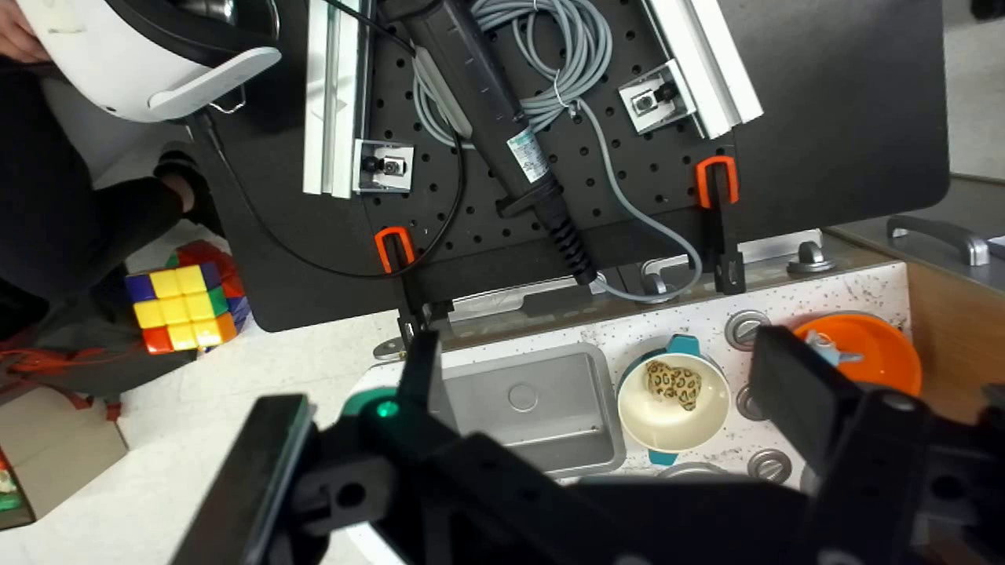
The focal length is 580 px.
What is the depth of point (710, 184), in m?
0.486
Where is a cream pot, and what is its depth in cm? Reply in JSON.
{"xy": [659, 424], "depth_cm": 66.6}
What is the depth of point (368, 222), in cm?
53.5
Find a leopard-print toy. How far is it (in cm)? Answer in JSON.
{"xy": [674, 384], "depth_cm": 65.1}
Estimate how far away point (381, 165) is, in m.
0.511
